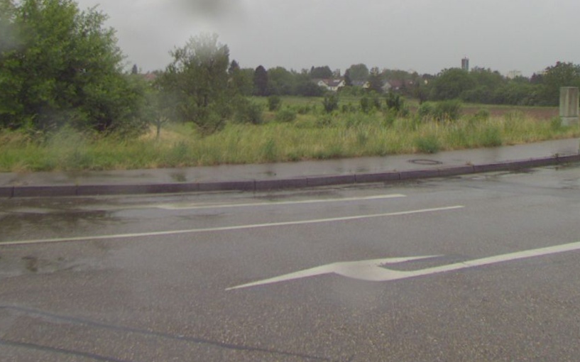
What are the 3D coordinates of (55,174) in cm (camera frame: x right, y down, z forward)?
(-430, -10, 1270)

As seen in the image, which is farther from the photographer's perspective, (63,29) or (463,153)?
(63,29)

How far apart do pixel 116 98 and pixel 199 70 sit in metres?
25.8

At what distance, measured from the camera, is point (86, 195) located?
10.9 m

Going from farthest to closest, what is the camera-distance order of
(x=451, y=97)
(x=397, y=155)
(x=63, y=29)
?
(x=451, y=97), (x=63, y=29), (x=397, y=155)

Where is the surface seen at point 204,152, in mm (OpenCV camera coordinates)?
(-1793, -572, 14547)

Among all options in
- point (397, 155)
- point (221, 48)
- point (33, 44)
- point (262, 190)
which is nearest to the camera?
point (262, 190)

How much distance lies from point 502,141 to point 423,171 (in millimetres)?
5451

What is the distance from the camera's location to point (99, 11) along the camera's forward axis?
2299 cm

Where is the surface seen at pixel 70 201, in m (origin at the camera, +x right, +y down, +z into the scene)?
(-3.25, 0.29, 10.32)

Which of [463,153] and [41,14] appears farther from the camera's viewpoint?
[41,14]

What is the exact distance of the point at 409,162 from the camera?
566 inches

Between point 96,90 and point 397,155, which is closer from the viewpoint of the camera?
point 397,155

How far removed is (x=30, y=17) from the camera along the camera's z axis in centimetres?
2287

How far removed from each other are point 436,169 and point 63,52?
1327 centimetres

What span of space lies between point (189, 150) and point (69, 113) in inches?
293

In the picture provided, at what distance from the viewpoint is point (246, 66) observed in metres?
49.0

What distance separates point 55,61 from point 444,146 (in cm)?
1214

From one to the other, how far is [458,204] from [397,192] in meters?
1.43

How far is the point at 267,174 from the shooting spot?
1482 centimetres

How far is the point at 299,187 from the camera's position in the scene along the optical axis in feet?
40.7

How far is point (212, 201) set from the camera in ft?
33.5

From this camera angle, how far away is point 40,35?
21.6 m
